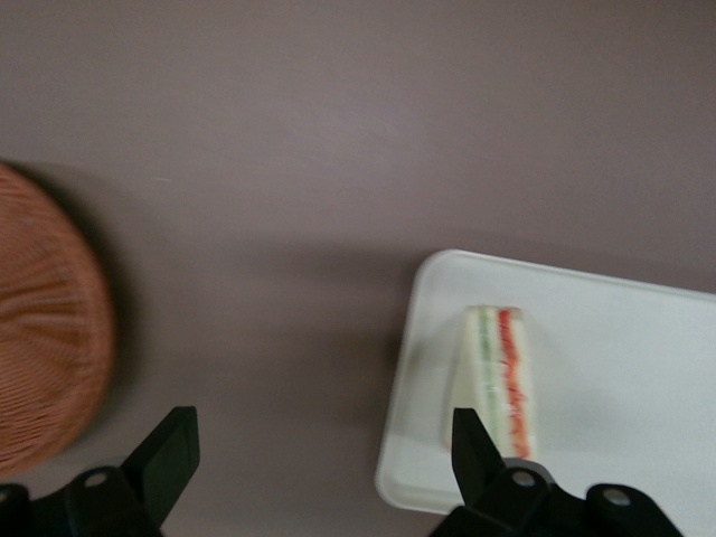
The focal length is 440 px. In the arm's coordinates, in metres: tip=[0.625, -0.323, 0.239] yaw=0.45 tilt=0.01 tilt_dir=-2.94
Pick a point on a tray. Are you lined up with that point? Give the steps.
Tray: pixel (627, 380)
Where the gripper would land: (349, 288)
Offset right in the image ≈ 0.265 m
Offset up in the image ≈ -0.091 m
Image right, in the arm's axes = (cos(yaw), sin(yaw)) = (cos(0.45), sin(0.45)) = (0.900, 0.435)
Image up, in the arm's axes = (-sin(yaw), cos(yaw)) = (-0.435, 0.900)
Move = offset right × image right + offset up × image up = 0.265 × (0.900, 0.435) + (-0.091) × (-0.435, 0.900) = (0.278, 0.033) m
Target = tip + move = (0.625, -0.323) + (0.278, 0.033) = (0.903, -0.290) m
Distance to move = √(0.278² + 0.033²) = 0.280 m
Lined up (within 0.02 m)? 0.280 ≥ 0.02, so no
